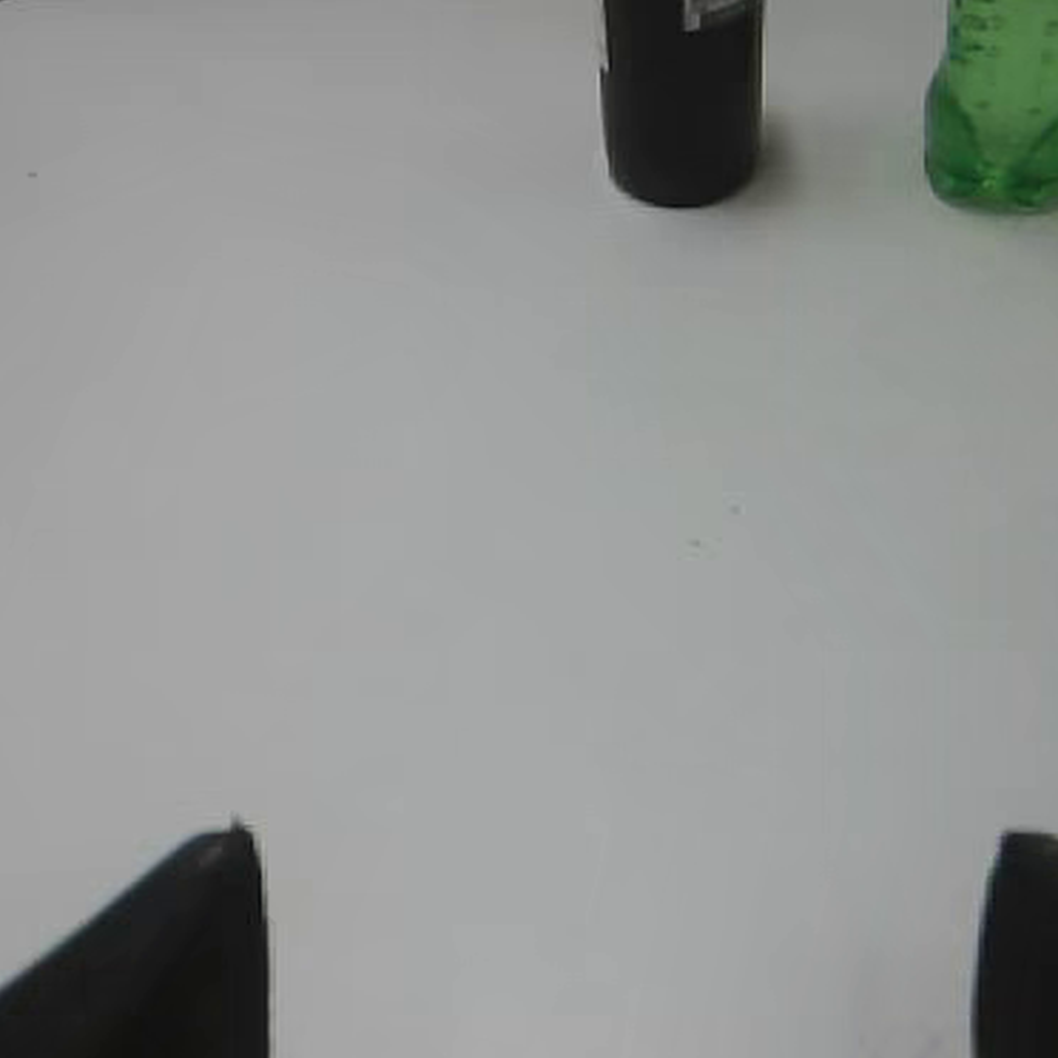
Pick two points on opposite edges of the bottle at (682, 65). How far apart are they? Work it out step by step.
True span ≈ 5.7 cm
Endpoints: (601, 65), (760, 65)
Apparent span = 760 - 601 = 159 px
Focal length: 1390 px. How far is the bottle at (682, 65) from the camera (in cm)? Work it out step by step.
Distance = focal length × true span / apparent span = 1390 × 5.7 / 159 = 49.8 cm
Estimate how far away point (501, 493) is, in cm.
45.0
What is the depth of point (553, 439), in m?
0.465
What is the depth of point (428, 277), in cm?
52.4
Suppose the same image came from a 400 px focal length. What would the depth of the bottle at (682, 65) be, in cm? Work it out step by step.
Distance = focal length × true span / apparent span = 400 × 5.7 / 159 = 14.3 cm
